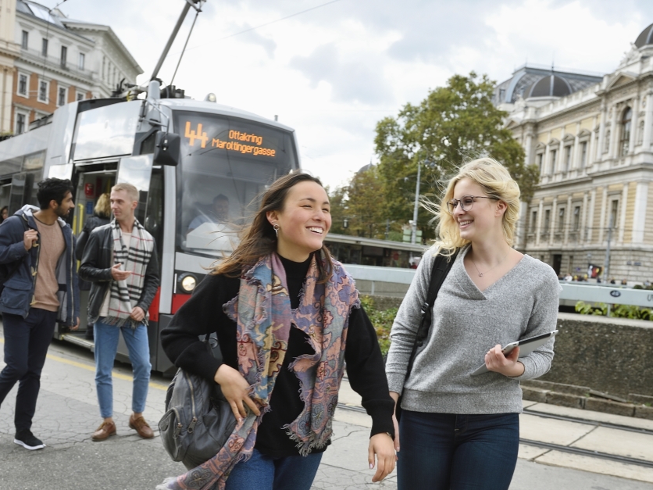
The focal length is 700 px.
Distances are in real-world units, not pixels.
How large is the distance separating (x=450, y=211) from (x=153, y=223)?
5.63 metres

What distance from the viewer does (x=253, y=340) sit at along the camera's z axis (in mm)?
2310

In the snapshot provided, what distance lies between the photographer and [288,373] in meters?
2.41

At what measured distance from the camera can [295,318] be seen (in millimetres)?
2394

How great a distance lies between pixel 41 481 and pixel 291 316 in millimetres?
2829

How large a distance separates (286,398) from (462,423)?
70cm

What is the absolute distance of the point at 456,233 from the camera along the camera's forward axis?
2902mm

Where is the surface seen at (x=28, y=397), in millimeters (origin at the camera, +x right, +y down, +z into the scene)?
(-2071, 1061, 5045)

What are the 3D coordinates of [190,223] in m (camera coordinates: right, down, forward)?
(-1.51, -0.25, 8.00)

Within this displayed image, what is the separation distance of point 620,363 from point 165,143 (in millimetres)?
5255

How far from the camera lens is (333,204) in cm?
4384

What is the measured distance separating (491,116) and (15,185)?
108 ft

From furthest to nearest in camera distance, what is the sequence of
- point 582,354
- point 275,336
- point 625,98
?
point 625,98 → point 582,354 → point 275,336

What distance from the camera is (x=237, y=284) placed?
242 cm

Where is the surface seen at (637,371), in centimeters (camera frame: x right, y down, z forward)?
(315, 128, 695)

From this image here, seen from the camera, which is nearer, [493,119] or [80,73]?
[493,119]

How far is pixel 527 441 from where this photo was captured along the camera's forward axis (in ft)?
19.0

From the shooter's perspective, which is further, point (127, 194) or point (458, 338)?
point (127, 194)

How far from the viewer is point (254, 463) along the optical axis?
2.32 m

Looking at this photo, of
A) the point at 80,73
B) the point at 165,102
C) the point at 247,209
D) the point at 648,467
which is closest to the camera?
the point at 247,209

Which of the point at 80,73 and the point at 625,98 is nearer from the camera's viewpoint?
the point at 625,98

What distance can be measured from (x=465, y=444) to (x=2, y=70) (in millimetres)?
63493

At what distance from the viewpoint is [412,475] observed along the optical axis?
2.69 m
